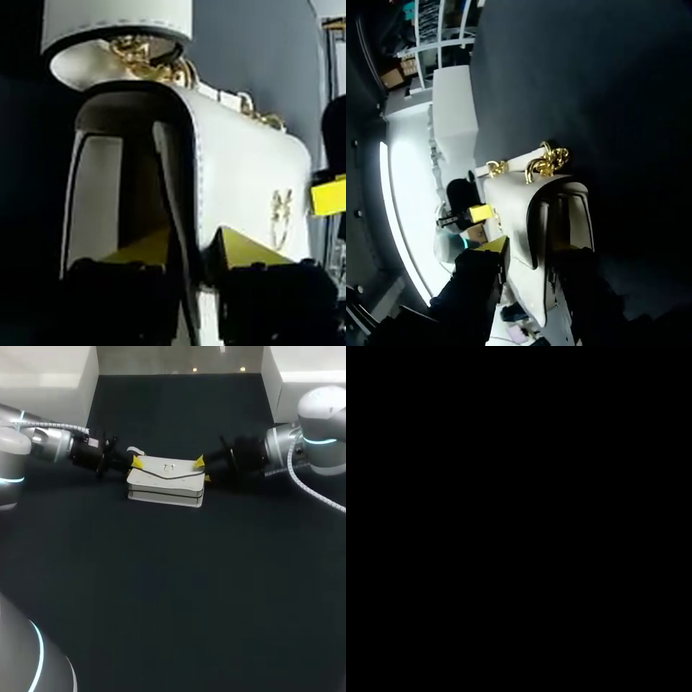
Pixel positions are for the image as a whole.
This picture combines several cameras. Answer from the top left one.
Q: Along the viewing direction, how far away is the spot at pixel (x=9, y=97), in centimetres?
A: 10.0 cm
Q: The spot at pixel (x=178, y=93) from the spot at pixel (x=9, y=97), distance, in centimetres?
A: 5.0 cm
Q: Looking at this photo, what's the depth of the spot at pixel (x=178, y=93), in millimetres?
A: 102 mm
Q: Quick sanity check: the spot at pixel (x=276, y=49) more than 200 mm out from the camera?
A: yes
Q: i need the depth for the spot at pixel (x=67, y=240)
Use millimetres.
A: 118 mm
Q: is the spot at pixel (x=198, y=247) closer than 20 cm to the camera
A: yes
